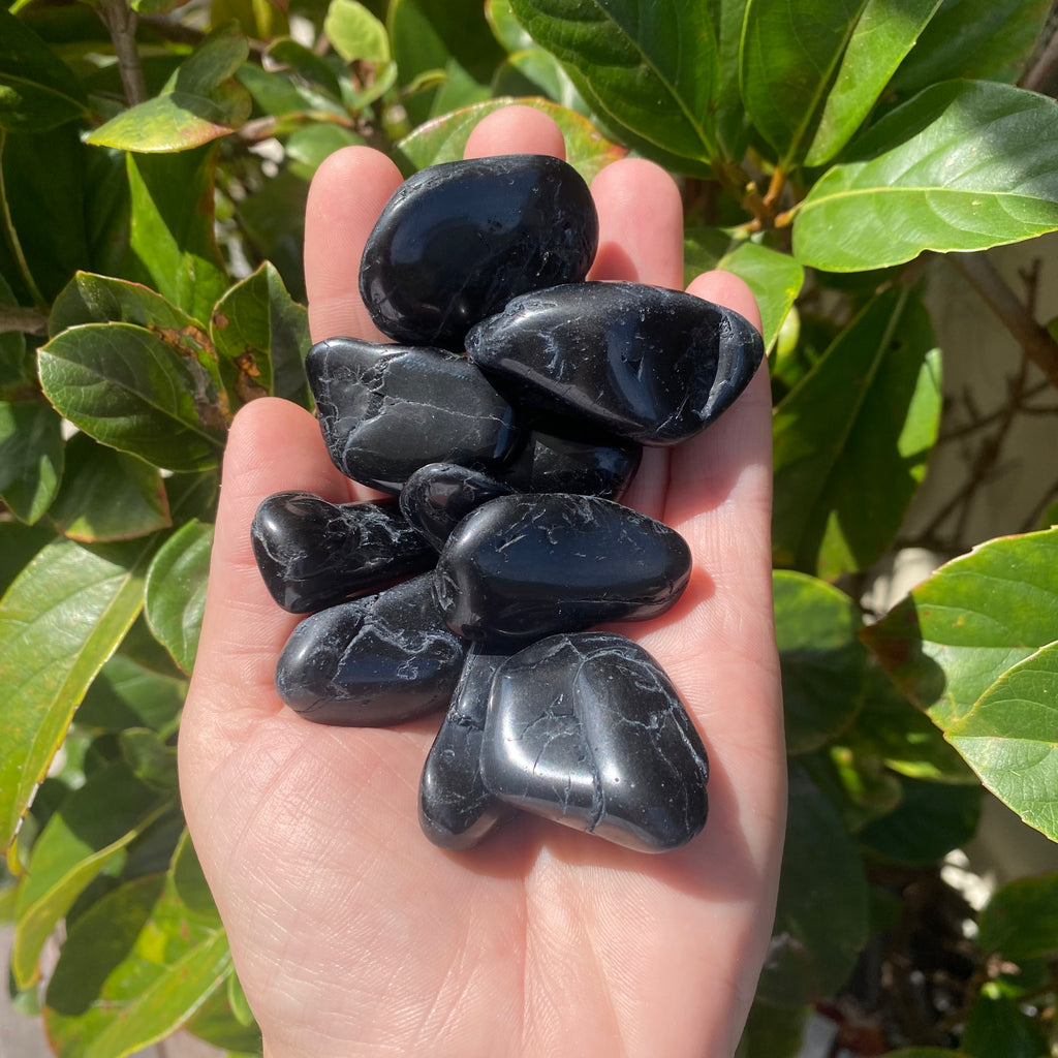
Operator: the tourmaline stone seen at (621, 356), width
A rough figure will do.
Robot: Close to 2 cm.
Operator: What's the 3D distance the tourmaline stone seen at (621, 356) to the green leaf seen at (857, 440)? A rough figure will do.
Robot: 6 cm
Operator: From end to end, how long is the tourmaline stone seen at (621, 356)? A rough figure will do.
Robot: I make the tourmaline stone seen at (621, 356) about 4 cm.
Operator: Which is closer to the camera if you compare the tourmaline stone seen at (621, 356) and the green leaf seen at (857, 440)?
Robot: The tourmaline stone is in front.
